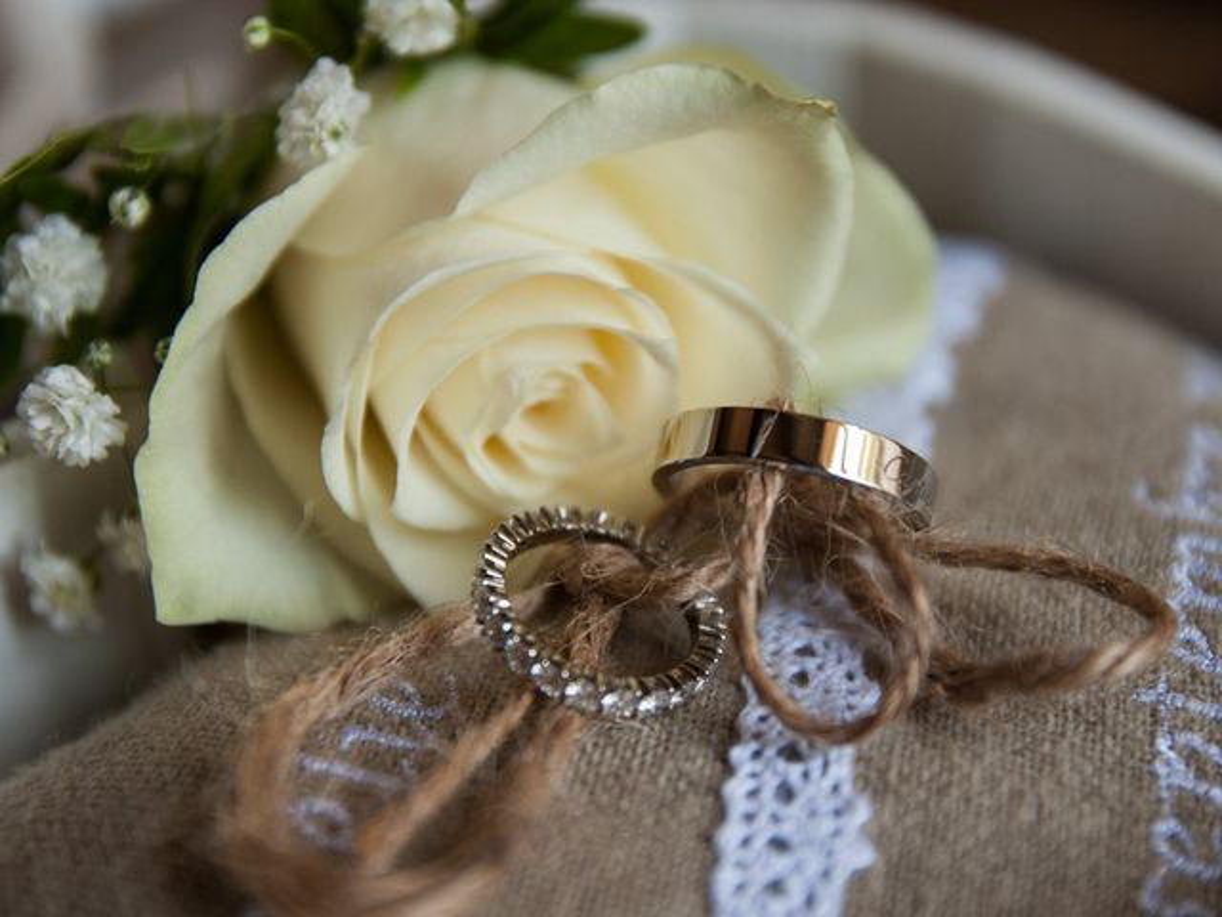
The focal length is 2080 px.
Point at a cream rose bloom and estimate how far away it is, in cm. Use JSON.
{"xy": [505, 325], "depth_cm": 16.8}
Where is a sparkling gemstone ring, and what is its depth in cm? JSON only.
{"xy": [560, 667], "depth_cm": 16.2}
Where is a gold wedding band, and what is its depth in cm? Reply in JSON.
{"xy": [799, 453], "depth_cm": 16.1}
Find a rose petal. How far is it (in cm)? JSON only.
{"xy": [690, 182], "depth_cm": 17.7}
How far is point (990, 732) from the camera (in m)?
0.165
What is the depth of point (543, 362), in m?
0.171
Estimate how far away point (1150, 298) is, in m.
0.240
